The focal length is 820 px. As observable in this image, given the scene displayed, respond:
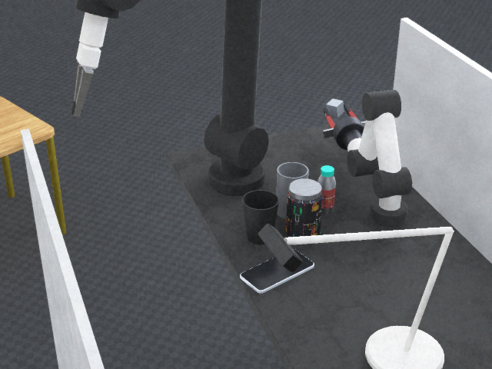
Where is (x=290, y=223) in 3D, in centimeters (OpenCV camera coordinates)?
(10.0, 8.6, 180.7)

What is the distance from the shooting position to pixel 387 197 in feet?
6.060

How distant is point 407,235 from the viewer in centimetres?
134.5

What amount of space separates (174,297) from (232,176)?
1021 millimetres

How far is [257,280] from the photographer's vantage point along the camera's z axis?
66.66 inches

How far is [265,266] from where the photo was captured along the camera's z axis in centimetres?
173.3

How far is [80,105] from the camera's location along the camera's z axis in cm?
156.2

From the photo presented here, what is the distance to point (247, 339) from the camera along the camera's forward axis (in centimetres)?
270.9

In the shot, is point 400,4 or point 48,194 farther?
point 400,4

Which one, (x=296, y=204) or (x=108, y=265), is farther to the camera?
(x=108, y=265)

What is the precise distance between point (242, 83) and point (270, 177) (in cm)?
29.6

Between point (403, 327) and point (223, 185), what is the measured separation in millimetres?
612

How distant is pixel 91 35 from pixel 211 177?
583mm

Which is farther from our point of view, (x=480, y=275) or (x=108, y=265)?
(x=108, y=265)

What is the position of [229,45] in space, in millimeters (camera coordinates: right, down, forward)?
(-37, -312, 1833)

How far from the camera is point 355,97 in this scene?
4.282 meters

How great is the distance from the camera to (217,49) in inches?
190.00
